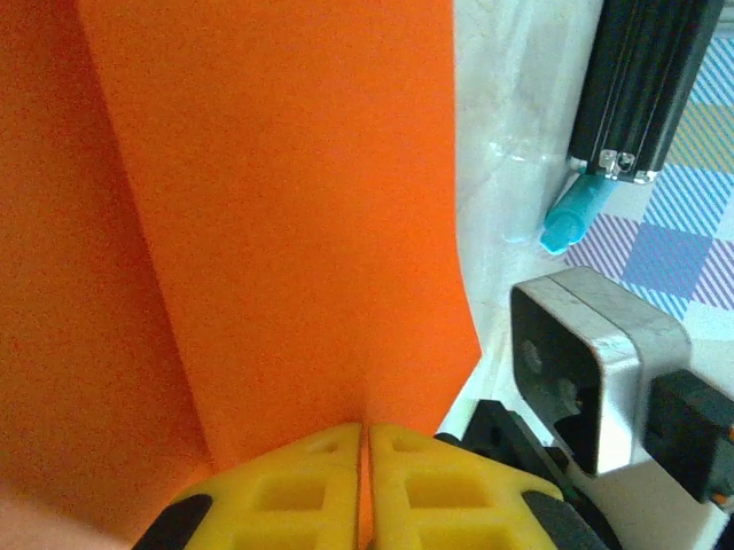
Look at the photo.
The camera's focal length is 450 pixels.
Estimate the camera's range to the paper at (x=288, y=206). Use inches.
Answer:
Somewhere near 3.2 inches.
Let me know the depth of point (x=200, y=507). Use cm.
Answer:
I'd estimate 6.1 centimetres.
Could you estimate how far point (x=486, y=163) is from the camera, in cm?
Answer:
It's roughly 19.3 centimetres from the lens.
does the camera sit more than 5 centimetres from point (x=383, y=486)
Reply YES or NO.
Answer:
YES
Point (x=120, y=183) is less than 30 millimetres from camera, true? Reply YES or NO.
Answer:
NO
